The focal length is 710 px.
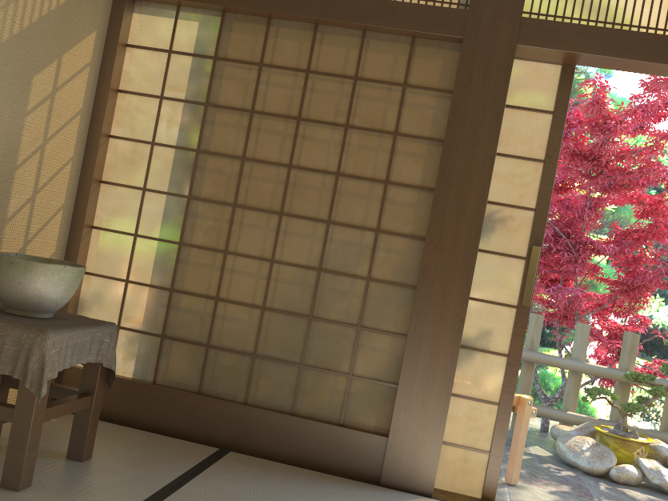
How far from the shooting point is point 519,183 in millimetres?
3595

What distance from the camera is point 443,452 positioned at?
11.8 feet

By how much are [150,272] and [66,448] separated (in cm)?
103

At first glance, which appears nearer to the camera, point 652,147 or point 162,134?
point 162,134

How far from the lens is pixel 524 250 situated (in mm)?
3575

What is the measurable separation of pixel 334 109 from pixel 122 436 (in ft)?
6.37

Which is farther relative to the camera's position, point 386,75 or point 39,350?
point 386,75

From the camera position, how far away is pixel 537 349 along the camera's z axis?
19.8ft

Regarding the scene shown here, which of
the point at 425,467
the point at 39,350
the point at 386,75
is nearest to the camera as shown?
the point at 39,350

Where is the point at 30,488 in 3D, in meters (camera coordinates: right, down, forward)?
(-1.11, 0.87, 2.61)

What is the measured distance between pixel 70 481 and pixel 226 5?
94.8 inches

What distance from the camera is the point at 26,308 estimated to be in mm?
2758

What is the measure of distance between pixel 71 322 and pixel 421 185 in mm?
1762

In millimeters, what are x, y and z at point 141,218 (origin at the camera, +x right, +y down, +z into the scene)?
(-1031, -168, 3821)

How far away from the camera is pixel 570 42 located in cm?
340

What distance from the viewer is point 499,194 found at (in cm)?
361

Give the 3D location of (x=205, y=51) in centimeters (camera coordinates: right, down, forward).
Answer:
(-68, -106, 381)

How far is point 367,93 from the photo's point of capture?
3.64 metres

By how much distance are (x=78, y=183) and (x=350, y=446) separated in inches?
77.8

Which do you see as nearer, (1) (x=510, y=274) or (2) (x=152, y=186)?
(1) (x=510, y=274)

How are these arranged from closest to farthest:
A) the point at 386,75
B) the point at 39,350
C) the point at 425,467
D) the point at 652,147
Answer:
1. the point at 39,350
2. the point at 425,467
3. the point at 386,75
4. the point at 652,147

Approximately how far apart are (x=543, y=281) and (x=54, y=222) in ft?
17.4

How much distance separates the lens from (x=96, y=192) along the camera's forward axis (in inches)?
151
